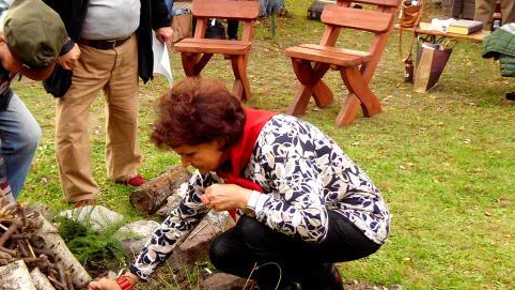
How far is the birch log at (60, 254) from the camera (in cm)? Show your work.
Edges: (35, 212), (87, 284)
Real size ≈ 37.6 cm
Size in the image = √((87 − 35)² + (284 − 212)²) = 89 px
Focal length ≈ 690 px
Distance from the camera = focal length × real size ÷ size in the image = 690 × 37.6 ÷ 89 = 291.5 cm
